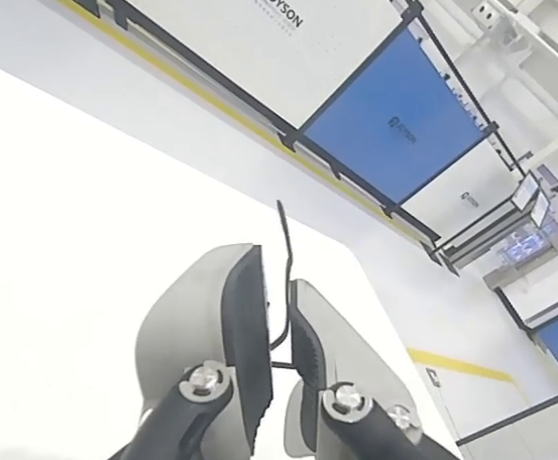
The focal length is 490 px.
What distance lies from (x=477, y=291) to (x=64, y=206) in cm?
408.9

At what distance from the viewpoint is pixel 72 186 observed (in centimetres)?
39.9

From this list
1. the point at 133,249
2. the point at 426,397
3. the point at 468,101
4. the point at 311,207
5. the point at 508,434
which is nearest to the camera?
the point at 133,249

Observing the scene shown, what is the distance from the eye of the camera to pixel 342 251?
0.785 meters

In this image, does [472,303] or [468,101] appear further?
[472,303]

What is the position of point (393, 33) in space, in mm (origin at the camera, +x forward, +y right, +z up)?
(2500, 603, 1016)

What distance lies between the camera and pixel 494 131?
10.058 feet

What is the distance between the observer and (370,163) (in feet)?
10.380

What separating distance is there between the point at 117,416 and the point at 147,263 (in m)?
0.149

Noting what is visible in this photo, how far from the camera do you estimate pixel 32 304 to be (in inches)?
11.63

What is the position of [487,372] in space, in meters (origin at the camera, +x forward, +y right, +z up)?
(2.857, 1.377, -0.946)

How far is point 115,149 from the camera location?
482mm

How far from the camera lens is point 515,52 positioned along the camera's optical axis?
592.7 centimetres

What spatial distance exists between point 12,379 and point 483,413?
2.687m

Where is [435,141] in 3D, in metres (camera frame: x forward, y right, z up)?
(3.092, 1.052, 0.575)

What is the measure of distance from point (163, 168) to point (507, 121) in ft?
20.103

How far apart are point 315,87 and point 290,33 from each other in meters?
0.348

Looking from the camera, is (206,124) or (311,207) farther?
(311,207)

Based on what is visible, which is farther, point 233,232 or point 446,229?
point 446,229

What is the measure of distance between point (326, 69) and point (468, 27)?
442.3 cm

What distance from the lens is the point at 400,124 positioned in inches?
116.28

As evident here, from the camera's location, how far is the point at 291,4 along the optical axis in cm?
231.1

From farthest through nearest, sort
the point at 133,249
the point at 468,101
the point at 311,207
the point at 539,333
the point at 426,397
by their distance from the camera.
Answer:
1. the point at 539,333
2. the point at 468,101
3. the point at 311,207
4. the point at 426,397
5. the point at 133,249
